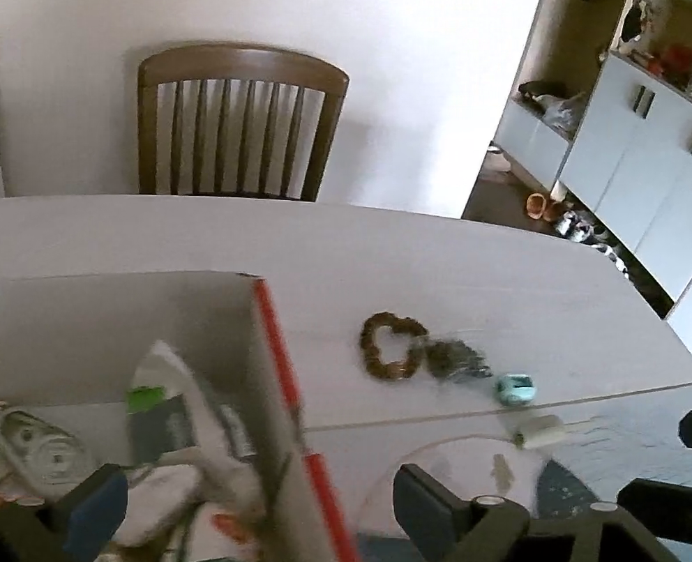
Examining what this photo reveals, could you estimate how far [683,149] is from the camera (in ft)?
6.25

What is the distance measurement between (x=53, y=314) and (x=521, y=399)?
36.4 centimetres

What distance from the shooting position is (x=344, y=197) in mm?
1417

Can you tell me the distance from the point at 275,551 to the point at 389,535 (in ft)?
0.26

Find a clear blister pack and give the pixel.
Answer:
(39, 447)

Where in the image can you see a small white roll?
[541, 429]

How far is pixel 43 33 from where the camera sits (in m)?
0.88

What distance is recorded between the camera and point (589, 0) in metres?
2.57

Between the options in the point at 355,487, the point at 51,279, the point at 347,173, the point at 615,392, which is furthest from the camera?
the point at 347,173

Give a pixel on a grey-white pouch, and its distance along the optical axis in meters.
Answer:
(171, 413), 0.285 meters

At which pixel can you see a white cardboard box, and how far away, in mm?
[44,301], 260 mm

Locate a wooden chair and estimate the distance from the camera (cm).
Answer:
(241,123), 112.2 cm

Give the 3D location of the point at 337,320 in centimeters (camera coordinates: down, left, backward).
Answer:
(3.4, 0.8, -45.4)

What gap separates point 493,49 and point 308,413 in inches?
47.88

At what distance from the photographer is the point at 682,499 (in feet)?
0.43

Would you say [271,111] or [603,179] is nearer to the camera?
[271,111]

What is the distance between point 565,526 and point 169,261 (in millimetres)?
428

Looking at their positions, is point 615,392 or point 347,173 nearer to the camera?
point 615,392

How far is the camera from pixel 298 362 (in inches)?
15.88

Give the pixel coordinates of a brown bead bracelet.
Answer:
[392,346]

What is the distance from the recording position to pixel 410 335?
18.08 inches

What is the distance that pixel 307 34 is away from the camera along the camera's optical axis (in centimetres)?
109.6

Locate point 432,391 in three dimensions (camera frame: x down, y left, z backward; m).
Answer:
(0.088, -0.072, -0.416)
